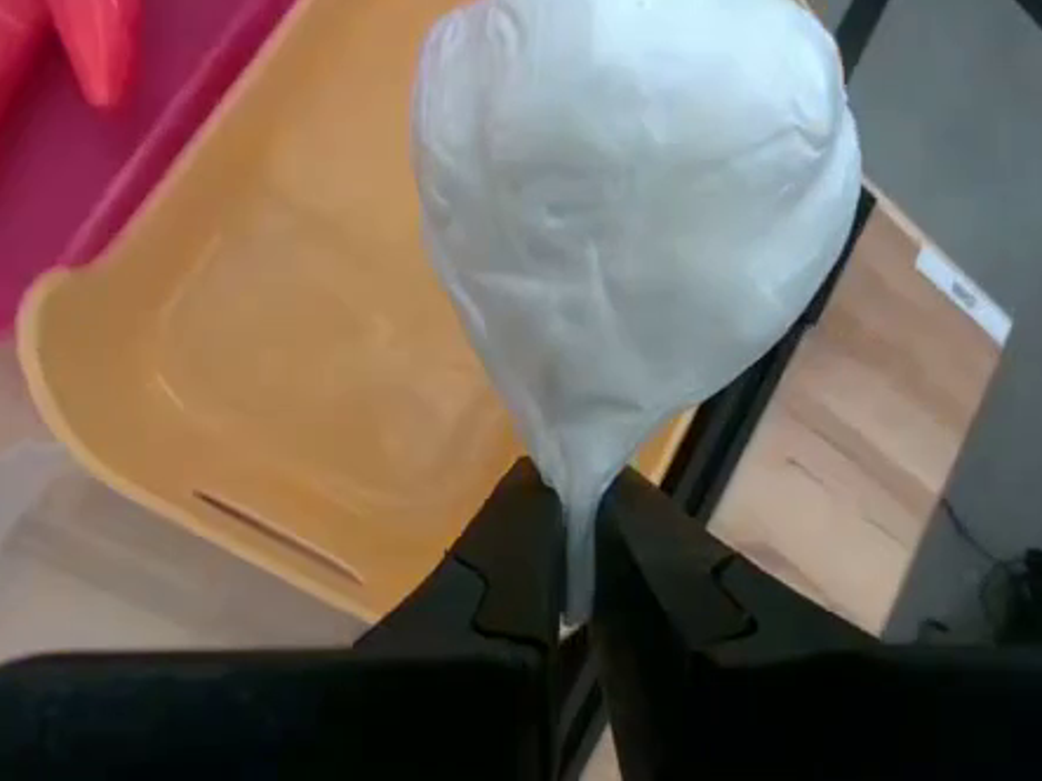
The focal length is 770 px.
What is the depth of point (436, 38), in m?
0.089
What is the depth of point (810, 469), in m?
0.308
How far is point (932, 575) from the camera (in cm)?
144.6
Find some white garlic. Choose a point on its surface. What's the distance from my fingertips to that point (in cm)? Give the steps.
Where the fingertips would meet: at (566, 493), depth ~ 10.9 cm
White garlic: at (638, 170), depth ~ 7.9 cm
Ahead = object depth - fingertip depth = 7.9 - 10.9 = -3.0 cm
Right of the fingertips ~ 0.5 cm
Down from the fingertips ~ -3.8 cm
Straight-line distance = sqrt(ahead**2 + right**2 + down**2) = sqrt((-3.0)**2 + 0.5**2 + (-3.8)**2) = 4.9 cm
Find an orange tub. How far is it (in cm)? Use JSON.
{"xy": [276, 382], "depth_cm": 23.3}
